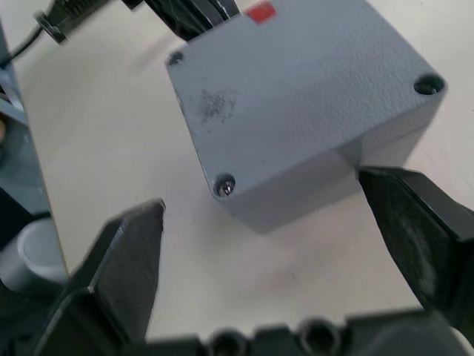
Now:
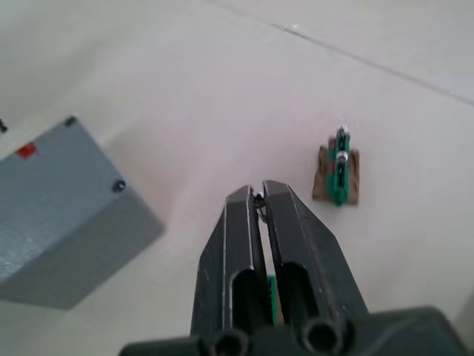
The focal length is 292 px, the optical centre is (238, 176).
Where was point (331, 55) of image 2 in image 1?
out of view
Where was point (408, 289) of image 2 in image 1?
out of view
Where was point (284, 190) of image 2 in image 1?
on the gripper
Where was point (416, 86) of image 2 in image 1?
out of view
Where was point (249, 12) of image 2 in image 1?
out of view
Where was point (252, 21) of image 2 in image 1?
out of view
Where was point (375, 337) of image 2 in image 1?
on the gripper
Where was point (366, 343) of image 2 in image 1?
on the gripper
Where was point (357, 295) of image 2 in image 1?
on the gripper
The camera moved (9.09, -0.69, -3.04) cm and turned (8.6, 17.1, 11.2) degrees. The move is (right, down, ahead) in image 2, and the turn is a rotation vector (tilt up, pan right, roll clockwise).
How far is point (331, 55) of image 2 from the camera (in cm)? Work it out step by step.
Match in image 1: out of view, so can't triangulate
Depth by eye ≈ 22.9 cm
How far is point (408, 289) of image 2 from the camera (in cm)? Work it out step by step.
Match in image 1: out of view, so can't triangulate
Depth by eye ≈ 13.8 cm
